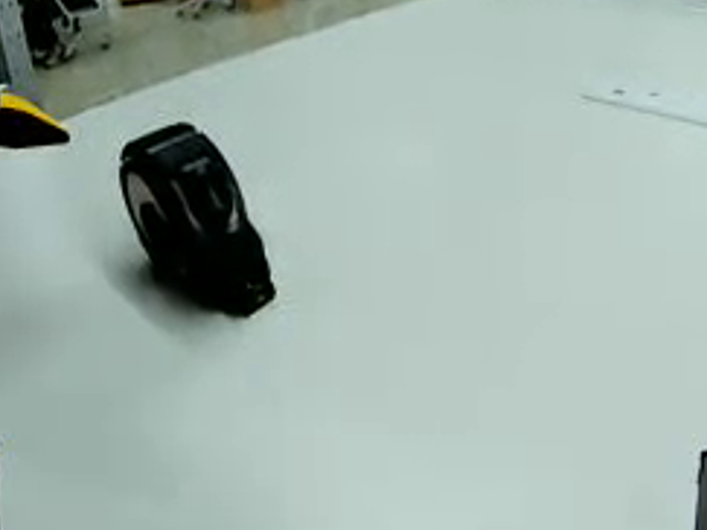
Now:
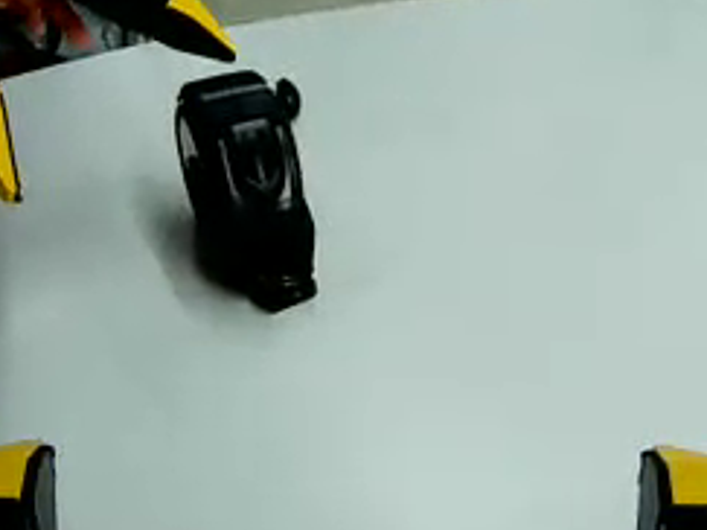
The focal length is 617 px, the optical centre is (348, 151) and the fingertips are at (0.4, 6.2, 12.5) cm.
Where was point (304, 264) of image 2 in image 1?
[262, 271]
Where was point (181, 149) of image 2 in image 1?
[130, 200]
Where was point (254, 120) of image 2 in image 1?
[199, 159]
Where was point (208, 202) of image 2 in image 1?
[167, 237]
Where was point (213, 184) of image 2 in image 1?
[174, 219]
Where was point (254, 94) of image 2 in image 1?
[190, 140]
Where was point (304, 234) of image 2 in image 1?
[255, 248]
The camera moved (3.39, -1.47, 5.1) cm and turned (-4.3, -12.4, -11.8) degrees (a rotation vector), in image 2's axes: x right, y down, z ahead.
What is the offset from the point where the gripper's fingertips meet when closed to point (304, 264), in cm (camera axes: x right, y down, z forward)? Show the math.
Same point in image 1: (262, 271)
Lens distortion: small
With the camera's turn undone = (262, 271) rotated by (4.3, 12.4, 11.8) degrees = (378, 217)
Shift in x = 378 - 304 = 74 px
Pixels from centre = 378 - 348 = 30 px
Depth = (focal length * move right - pixels from centre * move ahead) / shift = (617 * 3.39 - 30 * 5.1) / 74 = (2091.63 - 153) / 74 = 1938.63 / 74 = 26.2 cm
Right of the camera = (x - centre x) * depth / focal length = (304 - 348) * 26.2 / 617 = -1.9 cm
Down from the camera = (y - centre y) * depth / focal length = (264 - 151) * 26.2 / 617 = 4.8 cm
From the fingertips = (right, down, depth) - fingertips = (-1.9, 4.8, 26.2) - (0.4, 6.2, 12.5) = (-2.3, -1.4, 13.7) cm
If I closed now, would that point be between the fingertips? no
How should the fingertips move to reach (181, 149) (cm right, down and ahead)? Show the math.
Same point in image 1: (130, 200)
Lens distortion: too large to triangulate
Depth by eye ~ 30.6 cm
Right of the camera ~ -8.5 cm
Down from the camera ~ -0.1 cm
From the fingertips = (right, down, depth) - fingertips = (-8.5, -0.1, 30.6) - (0.4, 6.2, 12.5) = (-8.9, -6.3, 18.1) cm
If I closed now, would that point be between the fingertips? no
